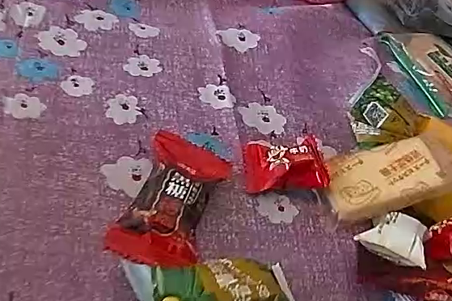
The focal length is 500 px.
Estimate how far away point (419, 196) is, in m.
0.24
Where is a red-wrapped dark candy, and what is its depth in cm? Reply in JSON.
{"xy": [154, 232], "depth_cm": 19.8}
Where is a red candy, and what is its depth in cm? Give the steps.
Position in the image: (275, 167)
Edges: (245, 168), (323, 160)
Span in the image = √((323 - 245)² + (168 - 160)²) = 78 px
Real span ≈ 3.8 cm
Depth = focal length × real span / span in the image = 500 × 3.8 / 78 = 24.4 cm
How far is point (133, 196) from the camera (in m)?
0.21
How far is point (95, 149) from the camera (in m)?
0.22
